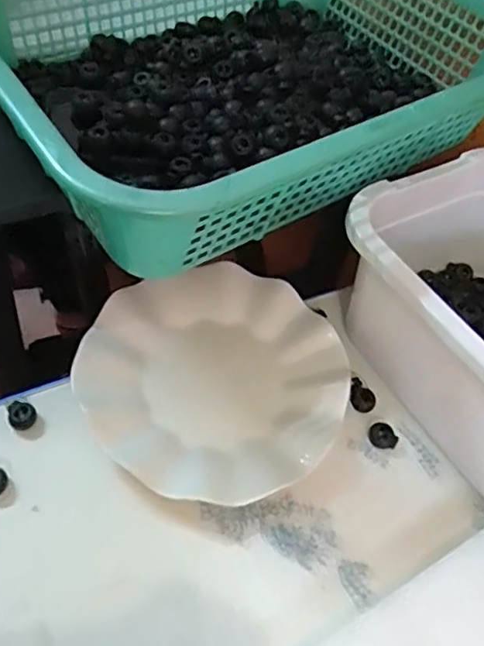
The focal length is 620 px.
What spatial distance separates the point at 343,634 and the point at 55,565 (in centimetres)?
17.0

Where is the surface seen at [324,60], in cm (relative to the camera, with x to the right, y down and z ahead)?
(6.6, -21.0, 47.4)

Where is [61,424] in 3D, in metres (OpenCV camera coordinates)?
(-0.122, 0.067, 0.426)

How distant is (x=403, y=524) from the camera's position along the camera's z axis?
421mm

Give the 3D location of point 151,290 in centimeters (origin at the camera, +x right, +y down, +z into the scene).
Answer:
(-7.1, -2.7, 48.6)

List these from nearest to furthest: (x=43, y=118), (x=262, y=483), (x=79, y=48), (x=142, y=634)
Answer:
1. (x=43, y=118)
2. (x=142, y=634)
3. (x=262, y=483)
4. (x=79, y=48)

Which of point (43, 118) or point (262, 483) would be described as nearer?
point (43, 118)

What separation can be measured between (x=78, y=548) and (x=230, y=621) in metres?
0.098

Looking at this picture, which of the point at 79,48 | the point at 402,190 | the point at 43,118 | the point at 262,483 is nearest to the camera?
the point at 43,118

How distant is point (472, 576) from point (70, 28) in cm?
48.6

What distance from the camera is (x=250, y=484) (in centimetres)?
40.2

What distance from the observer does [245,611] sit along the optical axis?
37.8cm

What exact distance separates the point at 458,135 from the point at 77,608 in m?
0.413

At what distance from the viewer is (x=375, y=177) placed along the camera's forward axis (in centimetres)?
43.9

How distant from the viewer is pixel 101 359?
440 mm

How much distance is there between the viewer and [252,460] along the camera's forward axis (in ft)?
1.364

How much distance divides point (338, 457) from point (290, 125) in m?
0.230

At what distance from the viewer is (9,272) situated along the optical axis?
1.267 metres

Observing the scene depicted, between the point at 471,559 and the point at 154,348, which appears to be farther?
the point at 154,348

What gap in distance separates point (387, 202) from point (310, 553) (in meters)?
0.241

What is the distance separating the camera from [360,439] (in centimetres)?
44.8

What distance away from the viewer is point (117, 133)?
41.1 cm

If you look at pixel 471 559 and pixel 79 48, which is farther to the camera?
pixel 79 48
